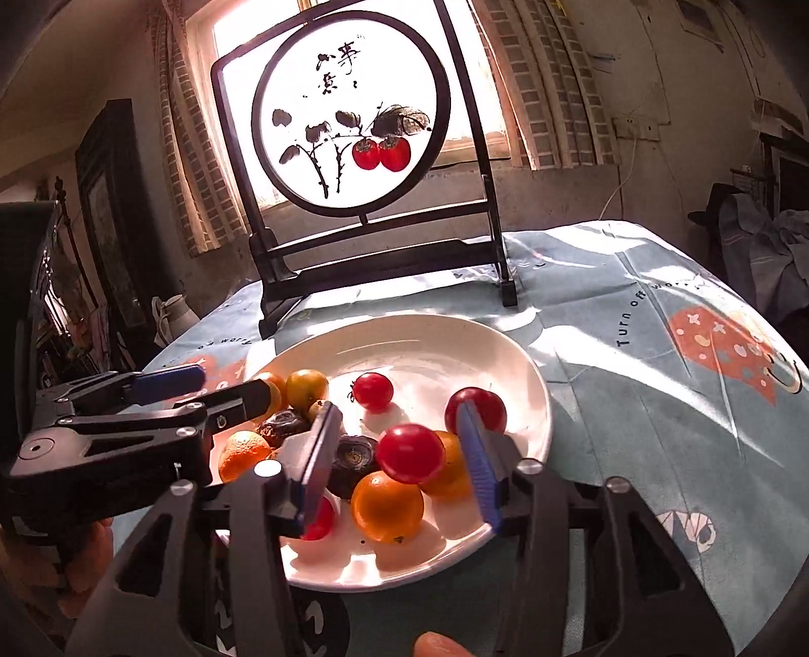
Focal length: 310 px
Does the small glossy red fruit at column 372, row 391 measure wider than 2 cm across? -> Yes.
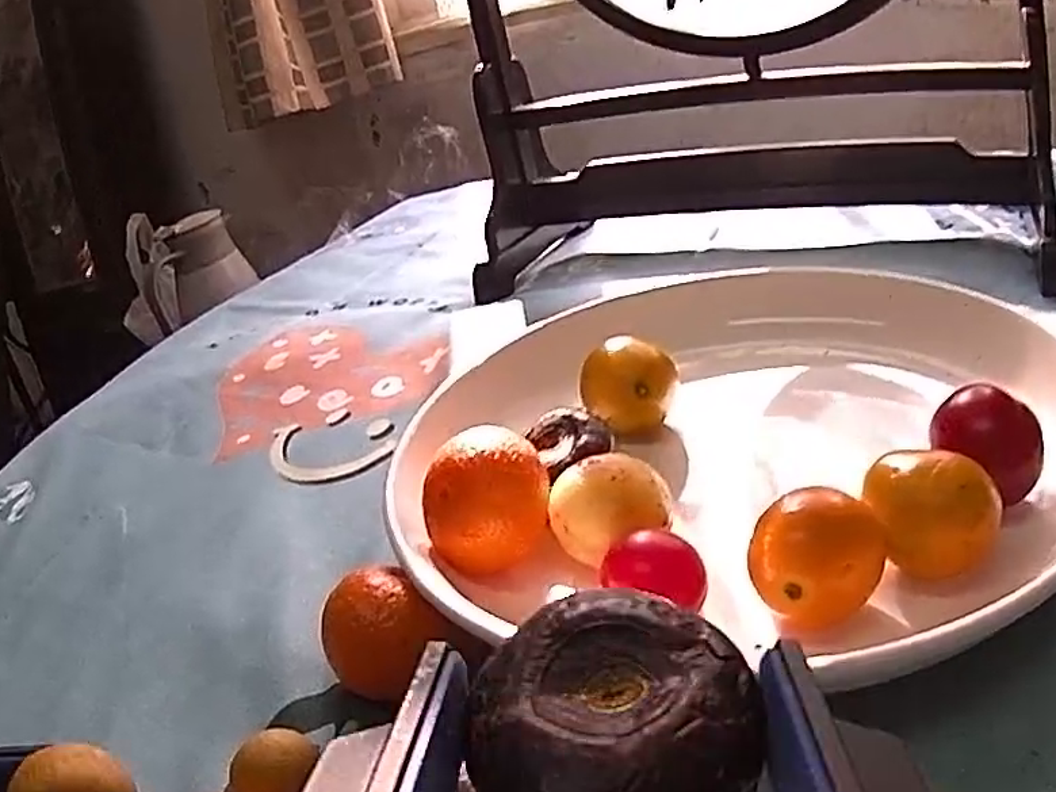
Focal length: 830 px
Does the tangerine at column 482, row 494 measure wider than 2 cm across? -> Yes.
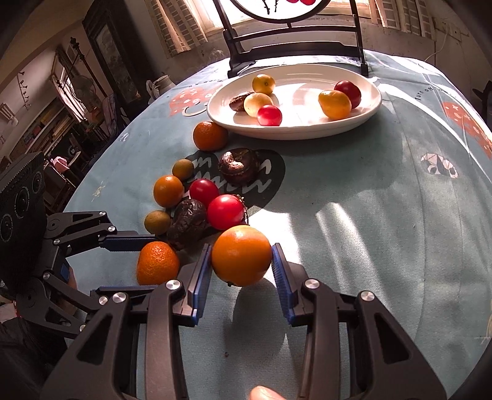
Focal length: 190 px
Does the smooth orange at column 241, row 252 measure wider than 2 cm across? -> Yes.
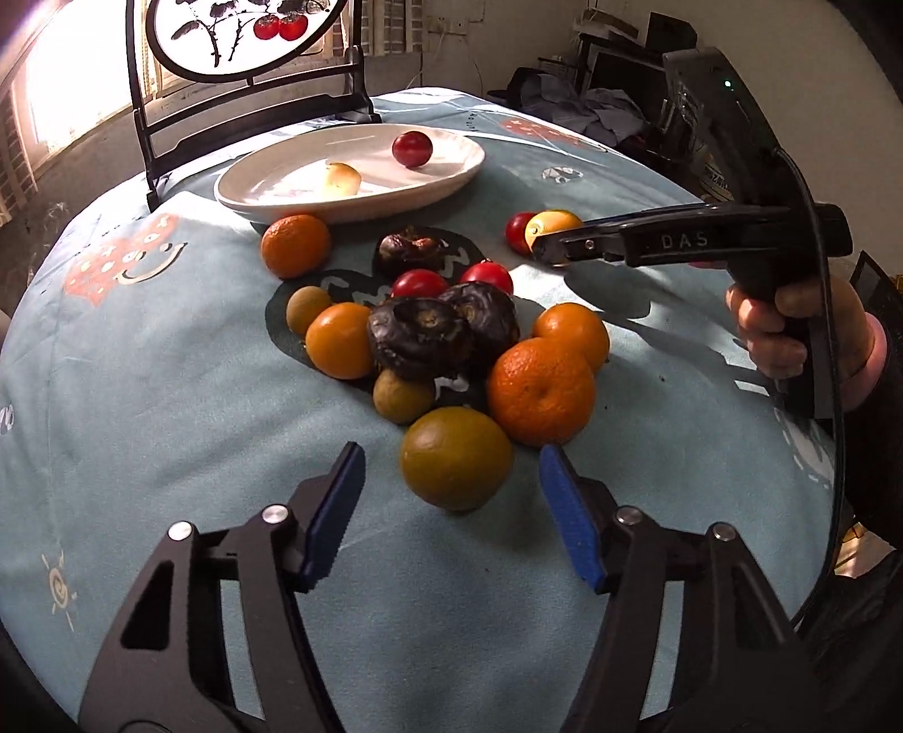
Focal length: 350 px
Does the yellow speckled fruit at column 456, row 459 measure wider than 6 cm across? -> No.
